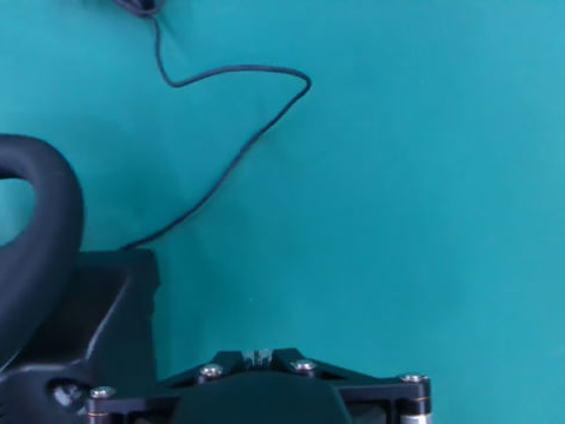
So how far away from us is pixel (21, 264) in this picture? Answer: 11.6 inches
distance from camera to pixel (412, 299)? Answer: 16.7 inches
Find the distance between pixel (540, 299) and pixel (363, 348). Answer: 5.4 inches
Please report the distance between the lens and pixel (503, 365). Answer: 16.2 inches
How distant is pixel (198, 138) from pixel (412, 299)? Answer: 8.8 inches
